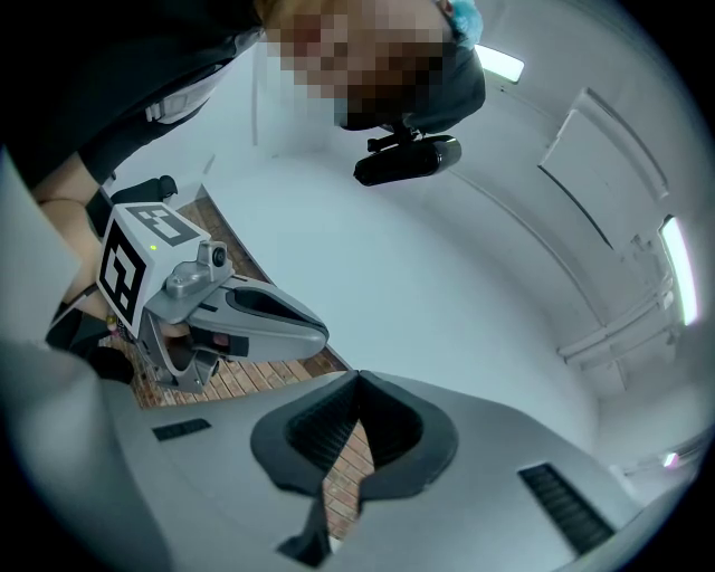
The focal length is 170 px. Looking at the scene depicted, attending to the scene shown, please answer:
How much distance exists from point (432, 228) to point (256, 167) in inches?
79.73

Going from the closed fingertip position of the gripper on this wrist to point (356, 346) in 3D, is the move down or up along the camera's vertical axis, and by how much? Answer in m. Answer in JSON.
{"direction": "down", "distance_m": 0.220}

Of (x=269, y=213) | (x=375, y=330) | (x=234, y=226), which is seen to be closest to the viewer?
(x=375, y=330)

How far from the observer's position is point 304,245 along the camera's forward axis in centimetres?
101.4

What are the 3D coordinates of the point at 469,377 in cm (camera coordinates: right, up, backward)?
(61.0, -49.6, -77.2)

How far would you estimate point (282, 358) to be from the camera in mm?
117

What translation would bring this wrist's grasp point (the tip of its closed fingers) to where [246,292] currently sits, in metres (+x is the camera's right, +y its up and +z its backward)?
(-0.096, 0.049, -0.031)

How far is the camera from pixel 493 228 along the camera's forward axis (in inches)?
52.34

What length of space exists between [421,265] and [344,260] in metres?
0.548

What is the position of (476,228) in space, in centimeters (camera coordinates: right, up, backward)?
(117.0, 58.8, -144.2)

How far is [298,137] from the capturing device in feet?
5.586

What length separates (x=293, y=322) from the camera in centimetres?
13.0

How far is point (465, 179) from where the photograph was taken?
1.275 meters

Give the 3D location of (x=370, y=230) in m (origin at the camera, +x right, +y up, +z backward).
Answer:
(0.083, 0.426, -1.232)

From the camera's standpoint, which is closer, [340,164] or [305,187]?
[305,187]

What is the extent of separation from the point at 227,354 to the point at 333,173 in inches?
80.96

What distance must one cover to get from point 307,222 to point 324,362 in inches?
36.40

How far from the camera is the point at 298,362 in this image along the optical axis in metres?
0.770

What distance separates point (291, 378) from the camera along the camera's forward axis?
0.719 metres

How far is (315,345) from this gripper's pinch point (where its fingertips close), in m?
0.035

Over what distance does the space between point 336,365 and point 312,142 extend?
268.7cm

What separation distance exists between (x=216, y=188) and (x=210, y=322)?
192.8cm

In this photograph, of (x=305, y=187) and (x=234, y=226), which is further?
(x=305, y=187)

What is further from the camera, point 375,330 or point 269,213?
point 269,213

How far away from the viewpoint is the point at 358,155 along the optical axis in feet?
5.979

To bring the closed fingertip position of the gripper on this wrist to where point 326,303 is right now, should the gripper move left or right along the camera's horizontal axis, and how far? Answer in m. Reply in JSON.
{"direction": "left", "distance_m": 0.156}

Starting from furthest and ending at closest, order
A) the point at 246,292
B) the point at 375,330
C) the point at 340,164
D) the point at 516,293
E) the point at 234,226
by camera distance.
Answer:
the point at 340,164 → the point at 516,293 → the point at 234,226 → the point at 375,330 → the point at 246,292
